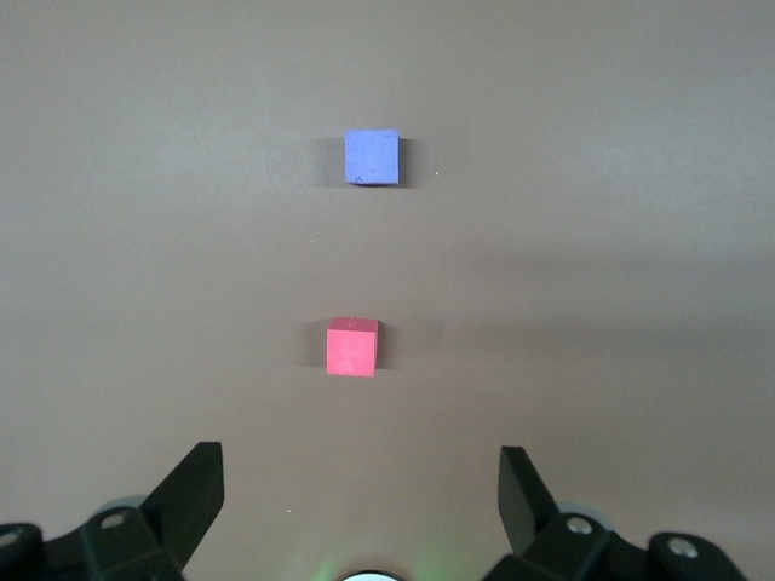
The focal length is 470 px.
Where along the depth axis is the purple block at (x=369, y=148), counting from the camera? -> The camera is 53.7 centimetres from the purple block at (x=369, y=148).
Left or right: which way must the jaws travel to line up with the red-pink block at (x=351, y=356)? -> For the red-pink block at (x=351, y=356), it's left.
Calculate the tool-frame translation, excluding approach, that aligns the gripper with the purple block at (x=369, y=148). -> The in-plane displacement from the gripper axis to the purple block at (x=369, y=148) amounts to 1.5 centimetres left and 19.8 centimetres up.
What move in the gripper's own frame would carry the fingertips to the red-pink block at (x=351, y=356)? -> In the gripper frame, the offset from the fingertips to the red-pink block at (x=351, y=356) is 4.0 centimetres left, 5.0 centimetres down and 41.8 centimetres forward.
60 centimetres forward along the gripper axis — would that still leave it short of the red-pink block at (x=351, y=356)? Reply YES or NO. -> NO
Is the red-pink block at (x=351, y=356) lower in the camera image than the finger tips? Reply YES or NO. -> NO.
